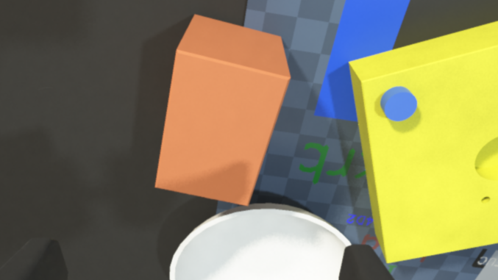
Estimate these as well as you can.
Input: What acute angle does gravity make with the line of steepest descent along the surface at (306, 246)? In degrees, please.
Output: 87°
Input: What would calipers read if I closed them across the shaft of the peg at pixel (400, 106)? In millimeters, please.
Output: 15 millimeters
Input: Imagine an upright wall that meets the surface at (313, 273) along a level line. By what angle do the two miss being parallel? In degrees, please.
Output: 51°
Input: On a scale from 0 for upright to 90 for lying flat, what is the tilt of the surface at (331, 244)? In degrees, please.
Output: 43°
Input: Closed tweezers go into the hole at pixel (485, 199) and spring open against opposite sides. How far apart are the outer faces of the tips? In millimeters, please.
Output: 5 millimeters
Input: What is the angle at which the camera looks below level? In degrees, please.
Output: 60°
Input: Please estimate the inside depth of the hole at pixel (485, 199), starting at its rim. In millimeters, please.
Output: 3 millimeters
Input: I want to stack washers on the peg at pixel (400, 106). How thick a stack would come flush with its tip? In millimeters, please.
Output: 7 millimeters
